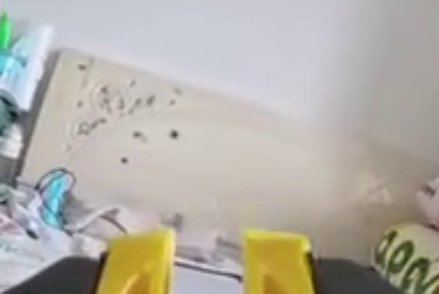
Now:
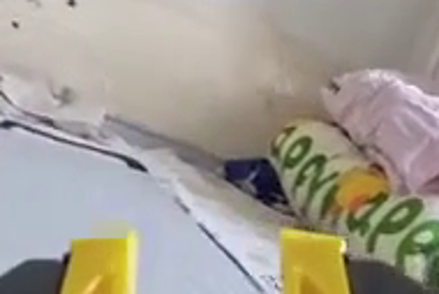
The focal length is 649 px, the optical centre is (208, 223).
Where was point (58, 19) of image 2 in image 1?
[164, 152]
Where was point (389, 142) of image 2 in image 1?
out of view
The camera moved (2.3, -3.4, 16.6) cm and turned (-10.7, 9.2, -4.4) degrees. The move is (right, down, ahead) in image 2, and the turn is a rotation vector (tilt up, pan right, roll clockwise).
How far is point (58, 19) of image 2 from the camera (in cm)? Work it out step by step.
In image 1: (164, 152)
Lens distortion: too large to triangulate
Estimated depth ≈ 321.2 cm
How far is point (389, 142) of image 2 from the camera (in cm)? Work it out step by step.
In image 1: out of view, so can't triangulate
Estimated depth ≈ 249.4 cm
